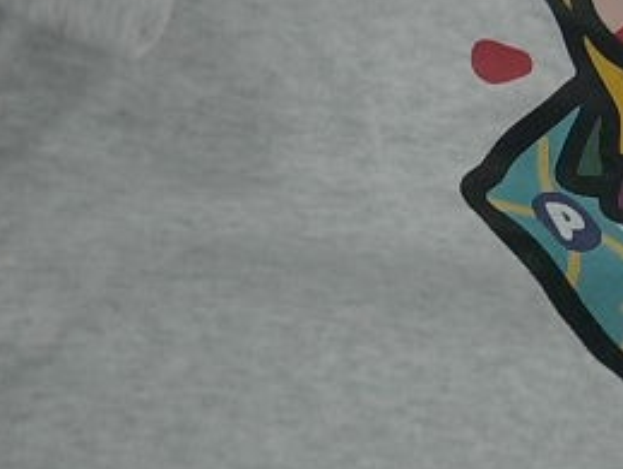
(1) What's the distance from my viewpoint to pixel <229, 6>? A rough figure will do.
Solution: About 33 centimetres.
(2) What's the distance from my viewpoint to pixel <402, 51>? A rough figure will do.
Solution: About 35 centimetres.
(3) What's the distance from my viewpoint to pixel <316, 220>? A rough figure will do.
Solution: About 34 centimetres.
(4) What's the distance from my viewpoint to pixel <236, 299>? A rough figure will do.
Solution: About 33 centimetres.
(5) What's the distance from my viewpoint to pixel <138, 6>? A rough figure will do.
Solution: About 32 centimetres.
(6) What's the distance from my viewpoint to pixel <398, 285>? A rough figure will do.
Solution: About 34 centimetres.
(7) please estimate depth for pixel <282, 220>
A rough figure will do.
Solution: About 33 centimetres.
